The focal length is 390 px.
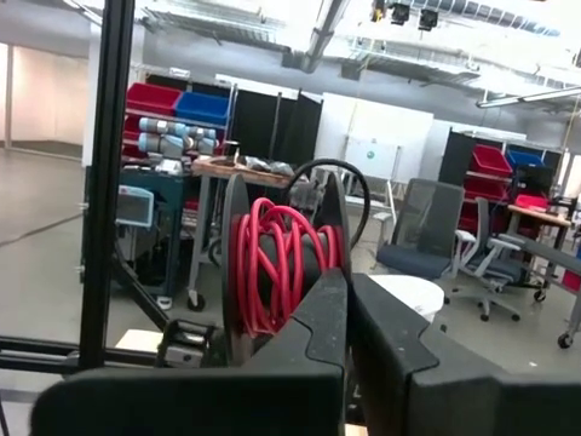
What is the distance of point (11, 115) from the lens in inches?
201.05

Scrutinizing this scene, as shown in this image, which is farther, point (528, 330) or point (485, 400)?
point (528, 330)

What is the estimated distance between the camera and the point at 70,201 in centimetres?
475.0

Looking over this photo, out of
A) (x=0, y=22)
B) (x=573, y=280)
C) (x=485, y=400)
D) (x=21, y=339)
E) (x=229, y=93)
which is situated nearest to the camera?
(x=485, y=400)

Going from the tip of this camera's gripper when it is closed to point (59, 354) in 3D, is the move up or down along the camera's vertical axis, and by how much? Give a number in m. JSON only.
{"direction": "down", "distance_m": 0.239}

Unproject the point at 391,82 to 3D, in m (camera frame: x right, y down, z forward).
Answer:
(1.354, -1.798, 5.155)

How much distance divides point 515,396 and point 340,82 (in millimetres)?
5497

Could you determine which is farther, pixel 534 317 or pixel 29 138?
pixel 29 138

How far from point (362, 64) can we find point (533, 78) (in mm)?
2288

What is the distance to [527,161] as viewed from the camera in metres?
4.53

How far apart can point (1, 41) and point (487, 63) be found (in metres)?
5.98

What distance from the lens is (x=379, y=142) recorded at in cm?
484.7

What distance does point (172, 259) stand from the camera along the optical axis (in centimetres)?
254.4

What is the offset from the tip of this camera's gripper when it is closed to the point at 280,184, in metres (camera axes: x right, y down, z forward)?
(-0.075, -0.224, 2.323)

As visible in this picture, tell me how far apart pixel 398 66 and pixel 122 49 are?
5.09 m

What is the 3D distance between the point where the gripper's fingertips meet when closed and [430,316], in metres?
1.95

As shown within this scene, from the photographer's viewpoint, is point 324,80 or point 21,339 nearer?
point 21,339

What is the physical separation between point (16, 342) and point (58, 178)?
535.9 centimetres

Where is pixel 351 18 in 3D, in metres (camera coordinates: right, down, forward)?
(0.752, -2.428, 4.737)

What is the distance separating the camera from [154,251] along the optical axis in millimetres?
2814

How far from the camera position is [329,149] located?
4.82m

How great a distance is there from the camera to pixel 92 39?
16.125 feet

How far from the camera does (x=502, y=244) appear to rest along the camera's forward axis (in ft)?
10.79

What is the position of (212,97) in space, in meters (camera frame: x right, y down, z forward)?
(-0.723, -1.127, 3.710)

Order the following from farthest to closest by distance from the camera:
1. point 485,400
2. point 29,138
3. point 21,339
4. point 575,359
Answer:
point 29,138 → point 575,359 → point 21,339 → point 485,400

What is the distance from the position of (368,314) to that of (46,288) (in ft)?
9.91

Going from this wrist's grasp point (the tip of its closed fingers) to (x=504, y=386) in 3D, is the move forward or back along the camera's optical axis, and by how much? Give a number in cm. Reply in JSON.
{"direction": "back", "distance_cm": 7.3}
